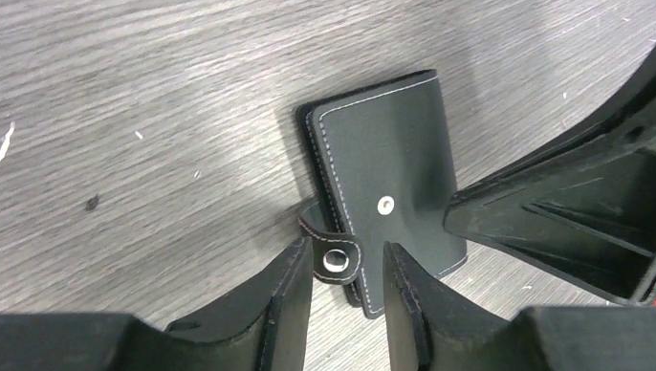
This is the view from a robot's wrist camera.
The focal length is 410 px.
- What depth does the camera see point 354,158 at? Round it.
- 18 cm.
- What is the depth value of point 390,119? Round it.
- 19 cm.
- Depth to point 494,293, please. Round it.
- 27 cm.
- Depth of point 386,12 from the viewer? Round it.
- 20 cm.
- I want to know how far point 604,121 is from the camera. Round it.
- 16 cm.
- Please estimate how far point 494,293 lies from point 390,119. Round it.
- 15 cm.
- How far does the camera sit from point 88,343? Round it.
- 3 cm.
